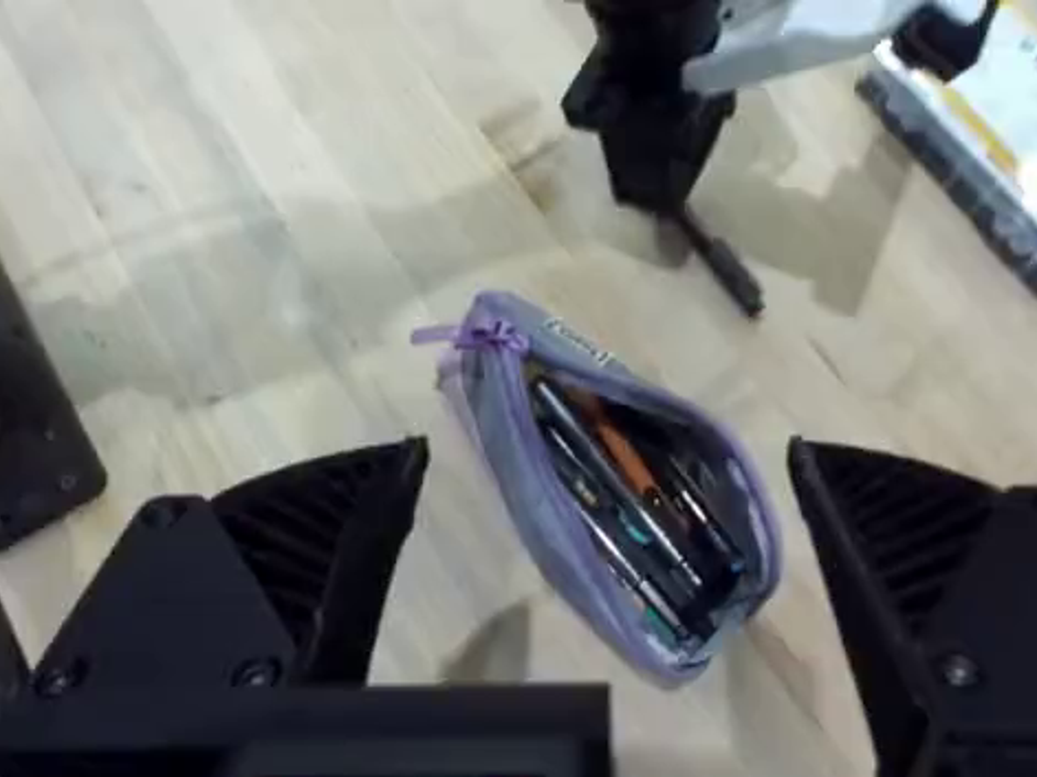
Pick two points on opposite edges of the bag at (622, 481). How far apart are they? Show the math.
Real size ≈ 20.9 cm
Opposite edges: (495, 291), (724, 633)
Size in the image = √((724 - 495)² + (633 - 291)²) = 412 px
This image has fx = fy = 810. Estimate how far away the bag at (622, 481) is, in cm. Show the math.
Depth = focal length × real size / size in the image = 810 × 20.9 / 412 = 41.1 cm
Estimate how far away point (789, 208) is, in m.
0.52
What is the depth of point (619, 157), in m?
0.41
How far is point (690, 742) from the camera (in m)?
0.41
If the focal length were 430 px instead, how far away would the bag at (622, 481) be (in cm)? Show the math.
Depth = focal length × real size / size in the image = 430 × 20.9 / 412 = 21.8 cm
